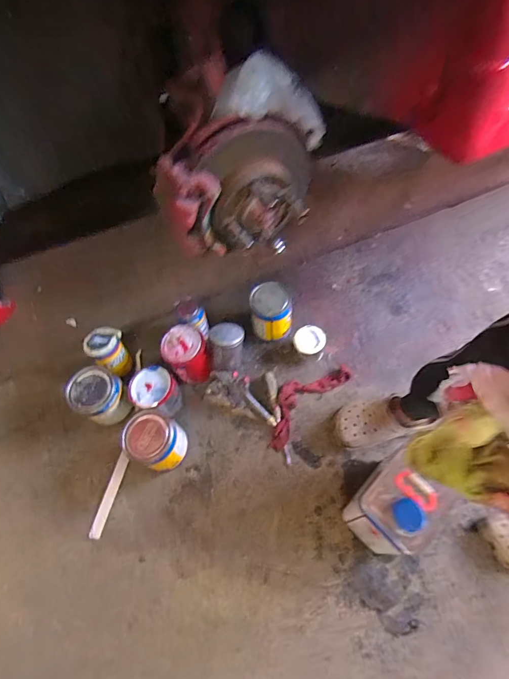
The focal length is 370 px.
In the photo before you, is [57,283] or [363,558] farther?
[57,283]

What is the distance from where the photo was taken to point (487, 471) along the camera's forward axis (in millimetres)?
344

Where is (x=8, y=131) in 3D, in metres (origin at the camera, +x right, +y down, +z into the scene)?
(-0.371, -0.316, 0.559)

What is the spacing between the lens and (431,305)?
1082mm

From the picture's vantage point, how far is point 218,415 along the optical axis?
950mm

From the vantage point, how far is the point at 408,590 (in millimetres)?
762

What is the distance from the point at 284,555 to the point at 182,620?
22.6 centimetres

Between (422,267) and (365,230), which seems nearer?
(422,267)

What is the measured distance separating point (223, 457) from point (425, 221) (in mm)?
1040

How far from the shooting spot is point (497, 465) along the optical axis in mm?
343

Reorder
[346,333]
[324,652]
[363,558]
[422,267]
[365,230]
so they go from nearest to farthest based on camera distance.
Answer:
[324,652]
[363,558]
[346,333]
[422,267]
[365,230]

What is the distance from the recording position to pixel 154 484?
881 millimetres

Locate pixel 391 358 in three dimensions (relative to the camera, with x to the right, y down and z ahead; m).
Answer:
(0.373, 0.048, 0.999)

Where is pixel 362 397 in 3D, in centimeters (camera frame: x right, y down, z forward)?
(27.4, 14.2, 94.4)

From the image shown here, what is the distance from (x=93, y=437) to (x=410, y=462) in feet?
2.62

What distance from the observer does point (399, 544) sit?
56.9cm

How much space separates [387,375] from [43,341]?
1.11 meters

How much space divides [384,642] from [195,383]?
650 mm

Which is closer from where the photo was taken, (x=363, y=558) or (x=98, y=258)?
(x=363, y=558)

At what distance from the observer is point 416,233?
120.5 centimetres

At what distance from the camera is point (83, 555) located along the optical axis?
84.0cm

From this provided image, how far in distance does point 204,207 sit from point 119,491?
0.68 meters

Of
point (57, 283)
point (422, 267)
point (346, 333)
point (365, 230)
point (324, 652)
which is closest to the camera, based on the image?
point (324, 652)
